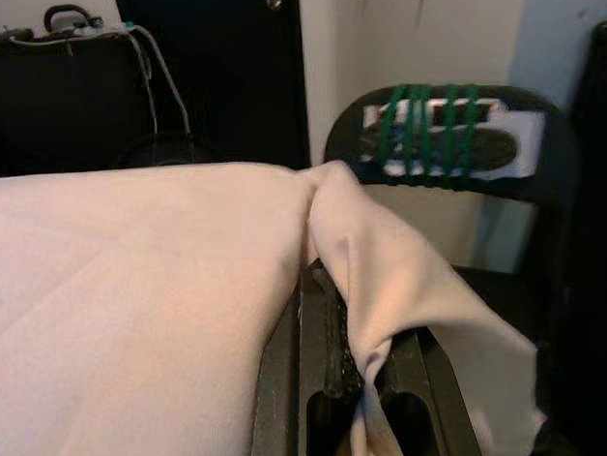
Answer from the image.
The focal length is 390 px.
What's the z-distance of the spot at (499, 109) from the camera? Answer: 586 mm
distance camera the spot at (250, 327) Answer: 75 mm
What distance is the spot at (500, 371) from the camera at? Answer: 92 mm
Measure the straight-line distance from the spot at (10, 359) to the spot at (500, 371). Answer: 106 mm
Does the spot at (8, 299) lie beyond 200 mm of the camera? True or false? Answer: false
